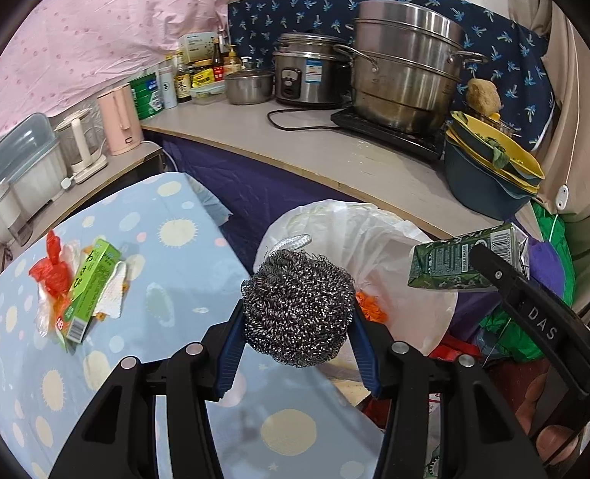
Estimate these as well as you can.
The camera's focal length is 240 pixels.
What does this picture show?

It shows two black grippers in a kitchen area, one holding a metal scourer and the other a green carton, near a bin lined with a white bag.

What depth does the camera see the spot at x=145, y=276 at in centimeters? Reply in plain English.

About 27.5 centimetres.

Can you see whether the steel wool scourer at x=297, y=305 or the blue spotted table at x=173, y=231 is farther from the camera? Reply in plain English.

It's the blue spotted table.

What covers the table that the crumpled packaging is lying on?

It is covered with a light blue cloth patterned with white and cream spots.

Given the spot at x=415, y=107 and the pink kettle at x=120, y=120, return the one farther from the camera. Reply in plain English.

It would be the pink kettle at x=120, y=120.

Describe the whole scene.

A gripper holds a ball of metal scouring wire in front of a table and a bin lined with a white bag, while another gripper at the right holds a green carton. Some crumpled packaging and another green carton lie on the table. Behind them, a counter holds large metal pots, a cooker, bottles and a pink kettle.

